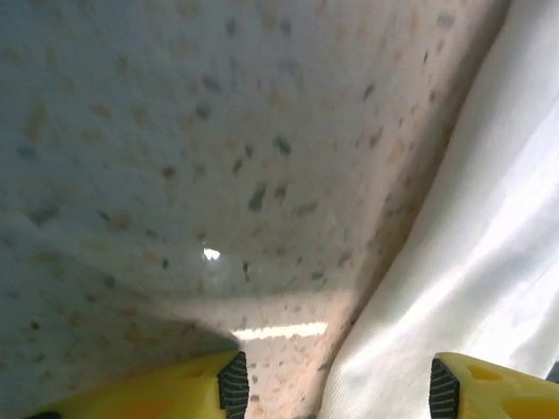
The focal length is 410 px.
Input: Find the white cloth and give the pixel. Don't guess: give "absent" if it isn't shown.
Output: (542, 179)
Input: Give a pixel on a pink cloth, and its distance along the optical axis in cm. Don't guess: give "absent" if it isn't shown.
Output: absent
